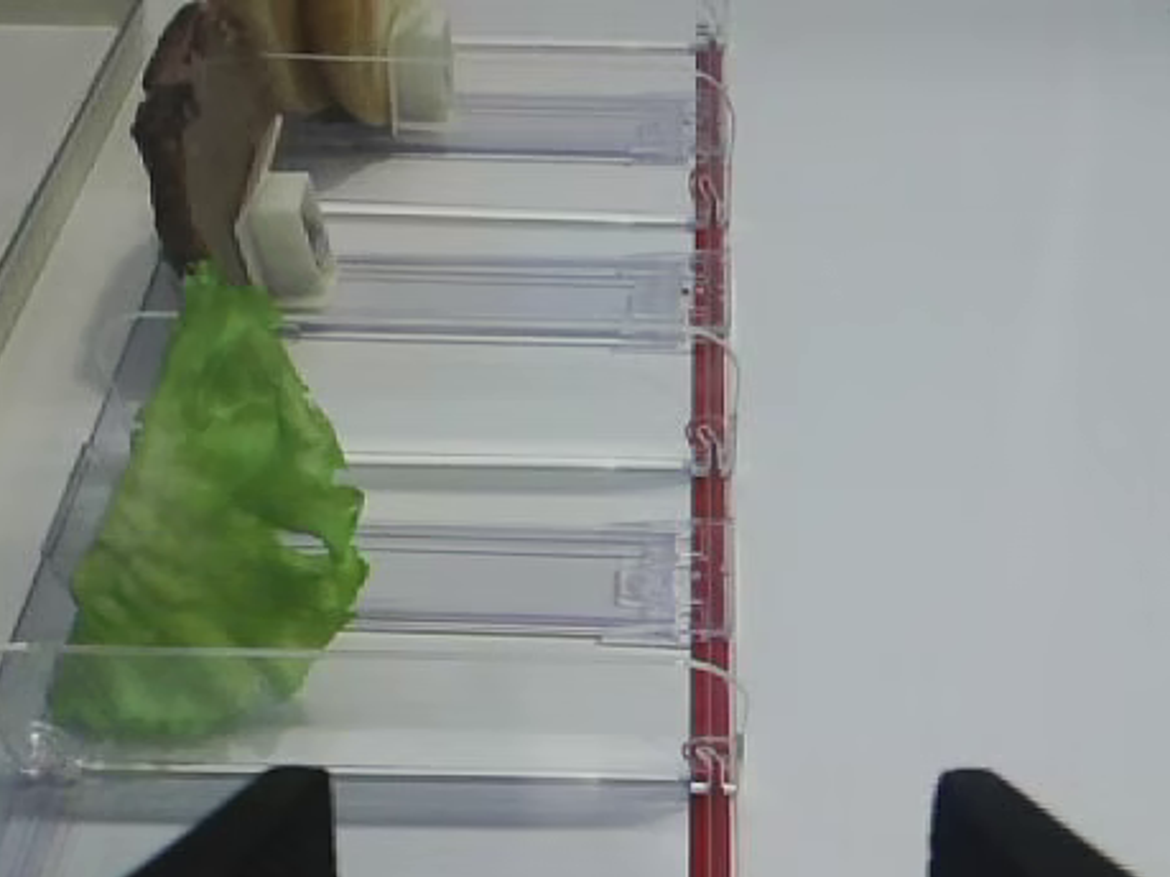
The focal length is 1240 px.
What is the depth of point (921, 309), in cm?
42.0
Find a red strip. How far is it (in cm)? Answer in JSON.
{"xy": [709, 511], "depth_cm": 36.6}
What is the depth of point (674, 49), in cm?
51.2
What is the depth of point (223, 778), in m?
0.312
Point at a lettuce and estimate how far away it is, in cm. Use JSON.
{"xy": [215, 546], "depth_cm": 29.1}
